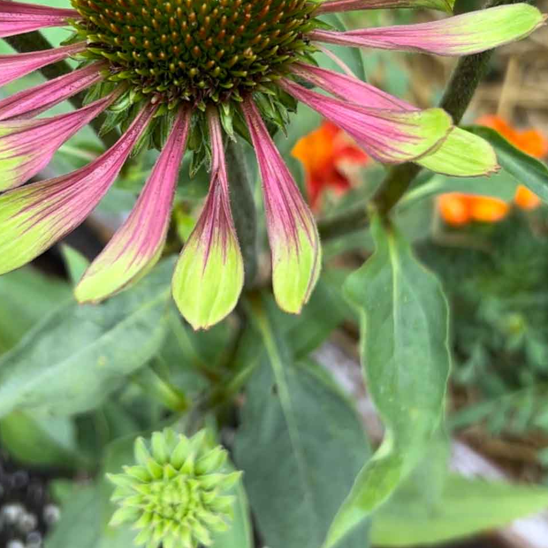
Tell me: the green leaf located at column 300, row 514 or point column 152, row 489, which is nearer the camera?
point column 152, row 489

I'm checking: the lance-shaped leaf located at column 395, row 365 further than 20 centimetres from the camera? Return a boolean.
true

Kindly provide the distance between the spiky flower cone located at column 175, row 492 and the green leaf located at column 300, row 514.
about 5.7 centimetres

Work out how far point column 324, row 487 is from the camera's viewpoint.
about 31.1 centimetres

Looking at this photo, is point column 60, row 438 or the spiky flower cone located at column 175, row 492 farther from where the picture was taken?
point column 60, row 438

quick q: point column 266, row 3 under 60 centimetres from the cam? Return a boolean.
true

